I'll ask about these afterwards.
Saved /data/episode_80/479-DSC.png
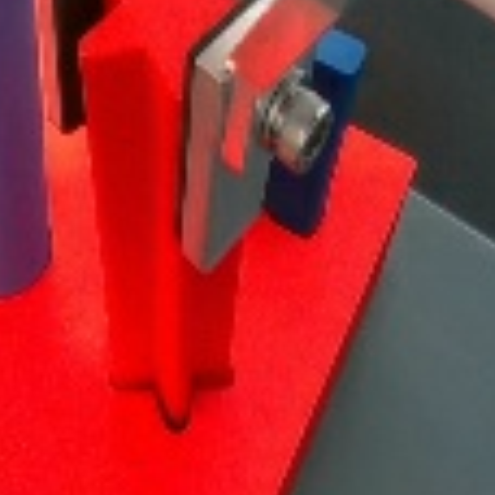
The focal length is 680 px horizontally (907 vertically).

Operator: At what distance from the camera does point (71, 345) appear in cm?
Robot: The camera is 20.2 cm from point (71, 345).
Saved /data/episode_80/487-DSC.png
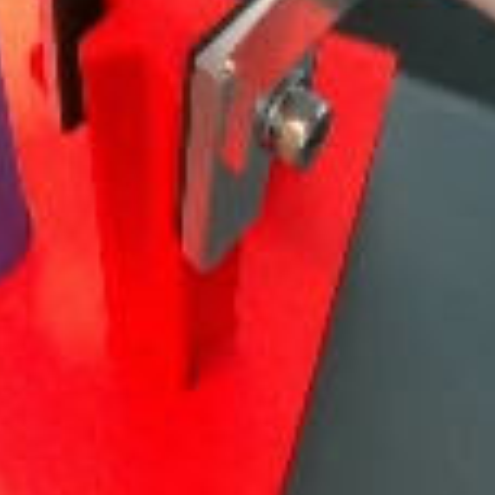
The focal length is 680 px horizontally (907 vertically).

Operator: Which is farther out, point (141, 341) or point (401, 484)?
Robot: Point (401, 484), by depth.
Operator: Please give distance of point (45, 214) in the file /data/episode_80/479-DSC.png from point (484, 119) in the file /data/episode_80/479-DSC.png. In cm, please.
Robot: Close to 20.0 cm.
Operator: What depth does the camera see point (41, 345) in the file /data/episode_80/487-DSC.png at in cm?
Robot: Estimated at 18.5 cm.
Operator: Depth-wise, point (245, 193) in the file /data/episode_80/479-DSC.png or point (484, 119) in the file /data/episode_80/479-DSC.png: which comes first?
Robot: Point (245, 193) in the file /data/episode_80/479-DSC.png is in front.
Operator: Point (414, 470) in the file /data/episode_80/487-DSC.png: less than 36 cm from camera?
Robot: yes
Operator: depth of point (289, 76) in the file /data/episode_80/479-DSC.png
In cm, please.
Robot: Around 11.4 cm.
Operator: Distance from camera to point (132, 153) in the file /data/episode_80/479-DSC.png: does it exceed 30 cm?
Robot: no
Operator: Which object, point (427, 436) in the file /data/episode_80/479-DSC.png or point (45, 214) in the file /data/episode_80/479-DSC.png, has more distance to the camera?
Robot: I think point (427, 436) in the file /data/episode_80/479-DSC.png.
